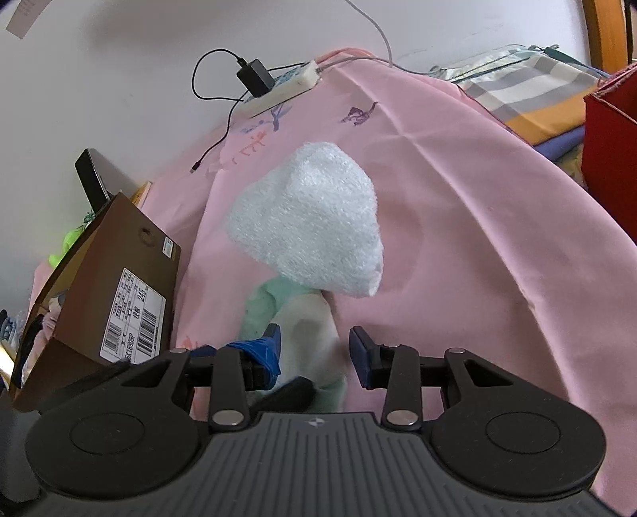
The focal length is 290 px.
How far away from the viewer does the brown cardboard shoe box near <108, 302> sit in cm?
20.2 cm
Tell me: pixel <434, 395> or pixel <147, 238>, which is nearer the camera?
pixel <434, 395>
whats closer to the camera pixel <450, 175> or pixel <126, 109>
pixel <450, 175>
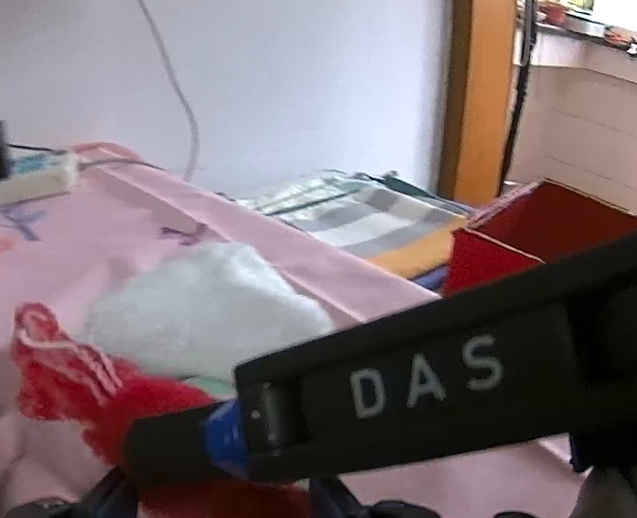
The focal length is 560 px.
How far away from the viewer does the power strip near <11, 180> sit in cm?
57.0 cm
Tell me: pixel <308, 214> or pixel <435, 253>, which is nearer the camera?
pixel <435, 253>
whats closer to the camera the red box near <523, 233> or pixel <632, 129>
the red box near <523, 233>
